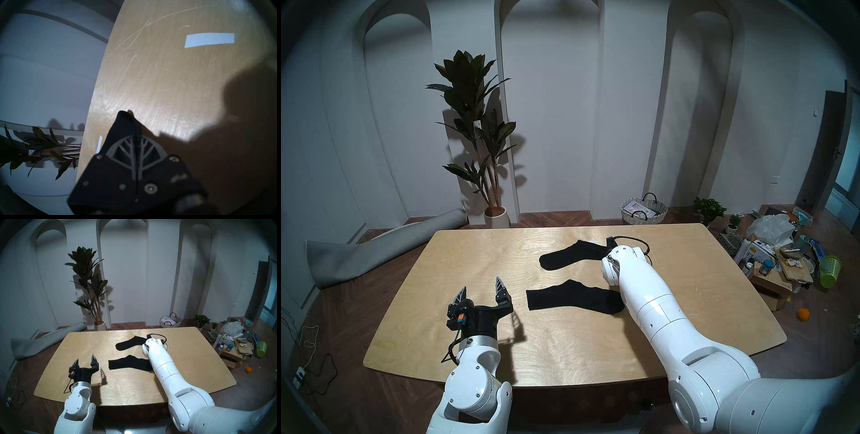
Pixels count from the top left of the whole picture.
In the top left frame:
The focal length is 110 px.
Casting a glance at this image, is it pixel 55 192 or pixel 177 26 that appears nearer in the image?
pixel 177 26

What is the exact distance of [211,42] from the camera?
7.6 cm

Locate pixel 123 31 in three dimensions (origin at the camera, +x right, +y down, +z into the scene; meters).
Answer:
(-0.025, -0.149, 0.194)

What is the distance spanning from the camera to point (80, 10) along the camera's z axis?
3.793 ft

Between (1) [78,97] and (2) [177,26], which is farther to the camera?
(1) [78,97]

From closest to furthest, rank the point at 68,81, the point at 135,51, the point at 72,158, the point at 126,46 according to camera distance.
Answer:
the point at 135,51, the point at 126,46, the point at 72,158, the point at 68,81

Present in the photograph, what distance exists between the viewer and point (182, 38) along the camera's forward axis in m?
0.097

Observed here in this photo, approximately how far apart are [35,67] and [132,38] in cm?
151.8

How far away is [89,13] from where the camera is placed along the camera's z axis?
123.9cm

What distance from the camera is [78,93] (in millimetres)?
1423

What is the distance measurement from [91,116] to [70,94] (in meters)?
1.386

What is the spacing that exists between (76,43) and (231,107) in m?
1.511

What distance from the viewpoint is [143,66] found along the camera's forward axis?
0.133 metres

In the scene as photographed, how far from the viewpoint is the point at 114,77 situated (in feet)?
0.611

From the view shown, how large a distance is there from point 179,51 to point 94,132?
204mm

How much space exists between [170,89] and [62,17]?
5.877 ft

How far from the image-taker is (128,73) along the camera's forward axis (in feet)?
0.512

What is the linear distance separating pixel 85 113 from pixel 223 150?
1703 mm

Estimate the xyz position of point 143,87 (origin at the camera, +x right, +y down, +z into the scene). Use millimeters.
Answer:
(8, -24, 127)

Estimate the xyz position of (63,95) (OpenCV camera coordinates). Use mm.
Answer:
(-971, -152, 1312)

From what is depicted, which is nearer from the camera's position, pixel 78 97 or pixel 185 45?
pixel 185 45

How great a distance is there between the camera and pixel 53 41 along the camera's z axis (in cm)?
95.7

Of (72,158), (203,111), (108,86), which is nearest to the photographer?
(203,111)
